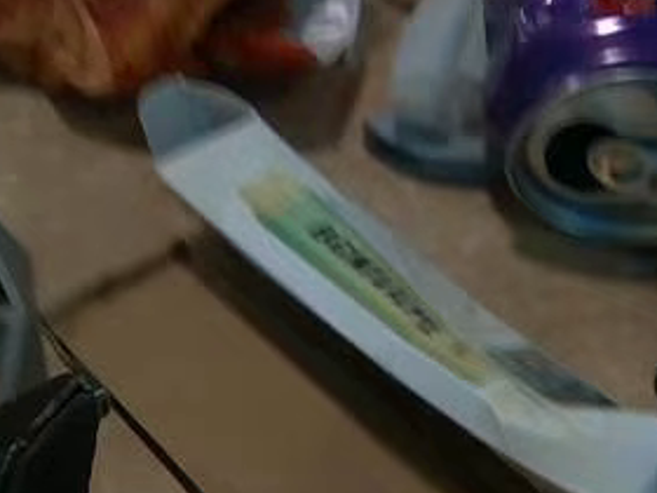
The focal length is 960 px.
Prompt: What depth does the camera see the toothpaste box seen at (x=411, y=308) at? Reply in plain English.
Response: It's 18.9 centimetres away.

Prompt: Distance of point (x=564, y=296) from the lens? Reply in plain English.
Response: The depth is 23.1 centimetres.

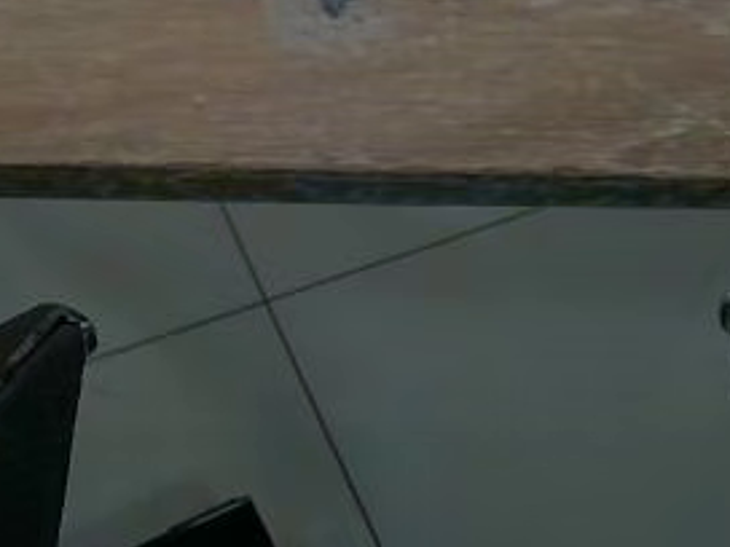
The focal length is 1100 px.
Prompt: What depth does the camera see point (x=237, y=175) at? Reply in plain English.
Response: It's 19.9 centimetres away.

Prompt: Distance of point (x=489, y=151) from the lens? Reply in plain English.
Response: The depth is 20.2 centimetres.

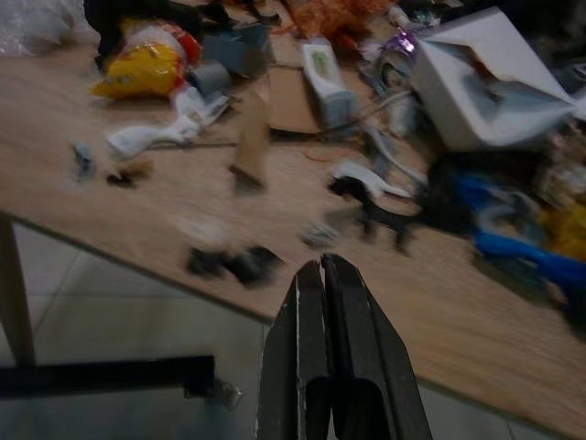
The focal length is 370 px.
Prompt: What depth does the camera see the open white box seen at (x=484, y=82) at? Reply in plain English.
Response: It's 33.3 centimetres away.

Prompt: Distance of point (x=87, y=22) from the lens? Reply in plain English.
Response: The depth is 39.0 centimetres.

